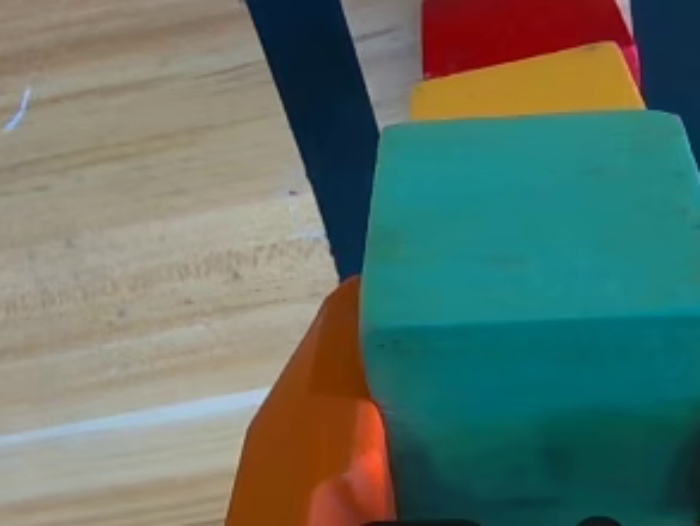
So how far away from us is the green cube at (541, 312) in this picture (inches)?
4.0 inches
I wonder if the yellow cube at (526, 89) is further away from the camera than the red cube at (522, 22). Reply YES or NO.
NO
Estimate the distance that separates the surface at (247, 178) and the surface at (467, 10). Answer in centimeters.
7.0 centimeters
